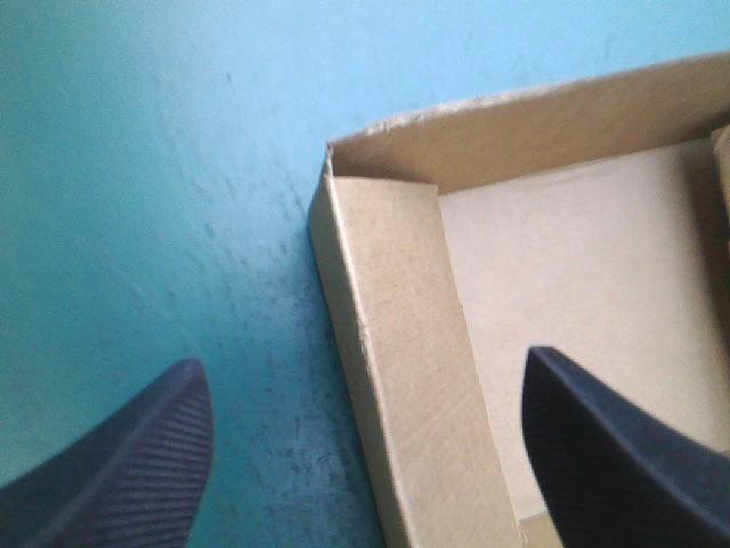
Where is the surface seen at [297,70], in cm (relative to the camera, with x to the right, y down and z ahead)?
(-3.4, -9.4, 30.2)

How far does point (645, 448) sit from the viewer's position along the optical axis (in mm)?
79

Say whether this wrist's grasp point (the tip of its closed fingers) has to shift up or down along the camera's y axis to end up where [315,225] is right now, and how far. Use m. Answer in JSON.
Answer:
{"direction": "up", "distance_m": 0.041}

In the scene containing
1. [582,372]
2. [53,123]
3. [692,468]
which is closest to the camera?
[692,468]

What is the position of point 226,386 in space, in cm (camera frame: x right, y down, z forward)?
(-6.8, 7.1, 28.6)

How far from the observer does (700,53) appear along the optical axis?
34.4 centimetres

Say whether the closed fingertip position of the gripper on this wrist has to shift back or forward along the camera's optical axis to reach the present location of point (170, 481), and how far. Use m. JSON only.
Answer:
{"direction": "back", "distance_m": 0.023}

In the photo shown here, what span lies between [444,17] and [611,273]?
172 mm

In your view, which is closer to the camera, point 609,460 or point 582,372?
point 609,460

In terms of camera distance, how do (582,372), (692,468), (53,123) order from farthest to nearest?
(53,123), (582,372), (692,468)

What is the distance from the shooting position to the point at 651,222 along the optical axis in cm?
32.7

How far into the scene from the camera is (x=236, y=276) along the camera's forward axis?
0.291 meters

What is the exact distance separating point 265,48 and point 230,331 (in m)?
0.149

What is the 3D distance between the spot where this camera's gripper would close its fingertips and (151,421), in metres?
0.046

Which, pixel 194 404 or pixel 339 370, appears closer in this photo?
pixel 194 404

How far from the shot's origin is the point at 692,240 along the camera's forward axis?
0.330m

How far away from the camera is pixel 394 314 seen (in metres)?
0.213

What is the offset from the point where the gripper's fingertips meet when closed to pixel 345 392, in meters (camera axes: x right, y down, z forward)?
(-0.010, 0.045, 0.175)

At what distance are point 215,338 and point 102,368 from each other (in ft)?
0.179

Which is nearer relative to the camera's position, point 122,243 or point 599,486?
point 599,486

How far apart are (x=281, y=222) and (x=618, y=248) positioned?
19.1cm

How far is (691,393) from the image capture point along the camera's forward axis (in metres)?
0.321

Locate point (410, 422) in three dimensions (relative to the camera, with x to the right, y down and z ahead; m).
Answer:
(0.018, 0.064, 0.204)

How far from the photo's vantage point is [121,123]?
0.285 meters

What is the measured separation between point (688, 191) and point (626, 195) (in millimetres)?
39

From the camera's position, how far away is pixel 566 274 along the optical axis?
1.038 feet

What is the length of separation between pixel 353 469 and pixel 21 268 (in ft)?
0.627
